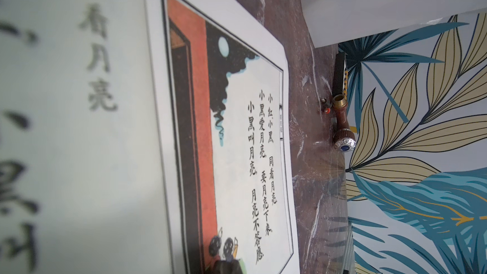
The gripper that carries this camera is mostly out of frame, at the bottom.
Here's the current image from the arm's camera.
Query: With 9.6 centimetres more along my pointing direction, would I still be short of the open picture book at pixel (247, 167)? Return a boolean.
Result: False
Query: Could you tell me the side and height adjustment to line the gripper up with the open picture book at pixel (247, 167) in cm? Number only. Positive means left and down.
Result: (-1.5, -2.8)
